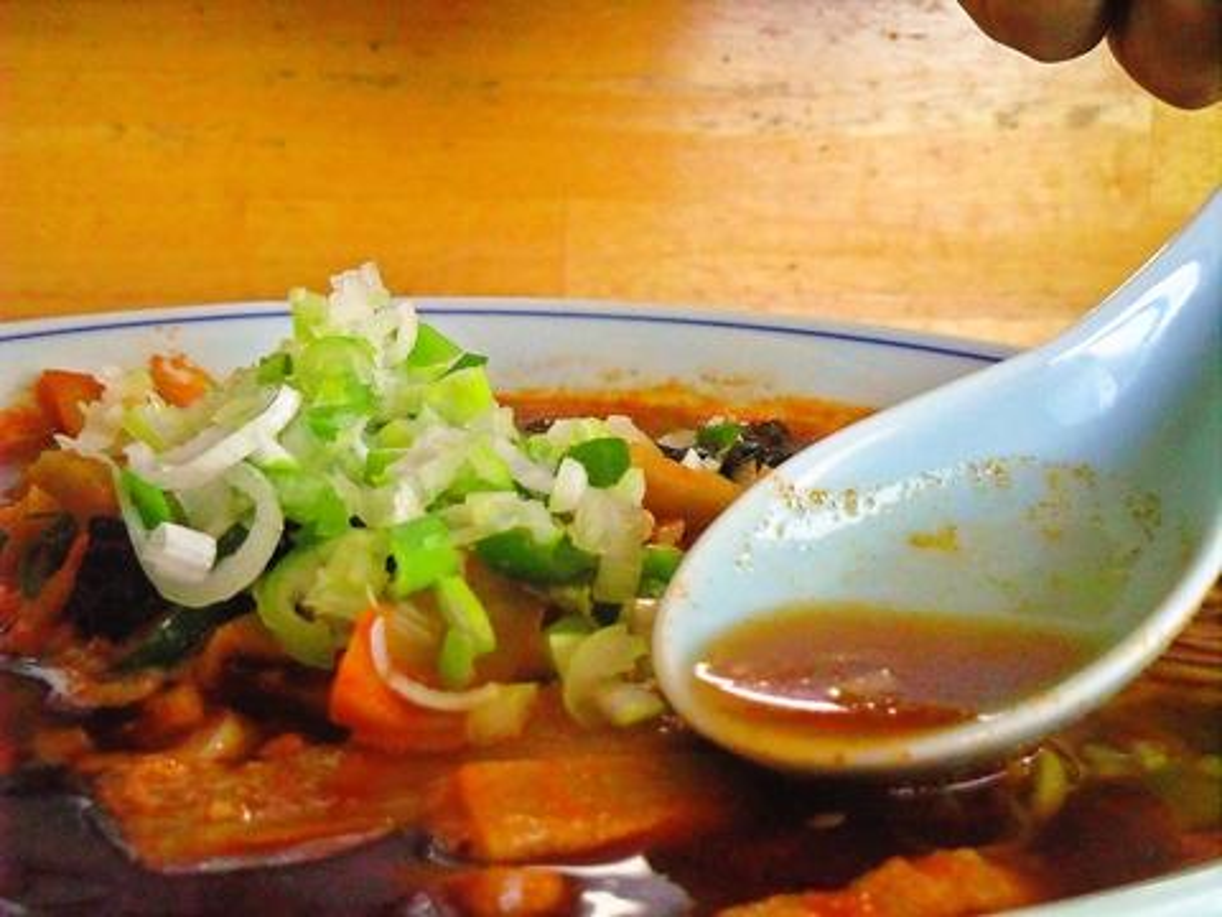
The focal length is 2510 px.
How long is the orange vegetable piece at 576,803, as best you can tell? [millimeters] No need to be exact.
35
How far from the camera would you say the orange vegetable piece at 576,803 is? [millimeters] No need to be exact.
286
